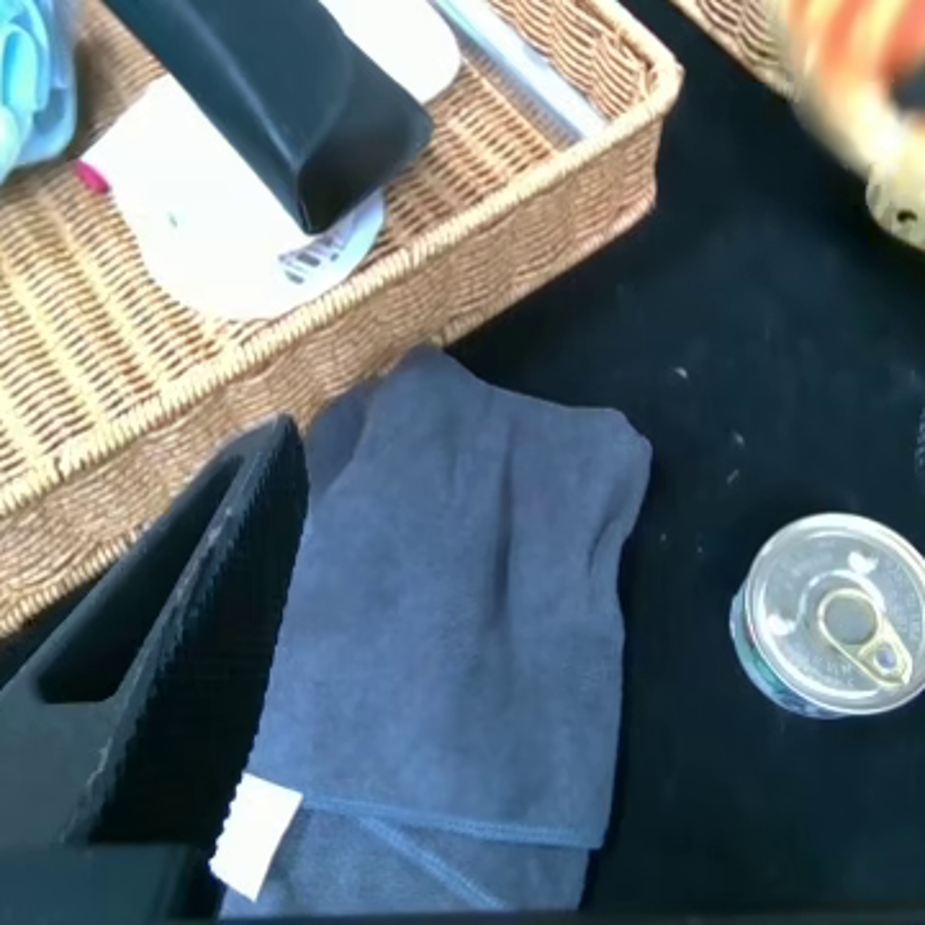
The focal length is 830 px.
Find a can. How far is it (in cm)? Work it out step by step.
Position in the image: (836, 605)
Edges: (838, 515), (838, 715)
Apparent size = 715 - 515 = 200 px
Real size ≈ 6.6 cm
Distance = focal length · real size / apparent size = 830 · 6.6 / 200 = 27.4 cm
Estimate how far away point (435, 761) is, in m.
0.27
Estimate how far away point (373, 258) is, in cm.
36.1
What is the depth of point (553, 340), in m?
0.35
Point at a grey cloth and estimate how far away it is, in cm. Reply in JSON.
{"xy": [438, 733], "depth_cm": 27.2}
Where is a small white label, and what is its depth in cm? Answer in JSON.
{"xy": [265, 805], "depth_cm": 27.0}
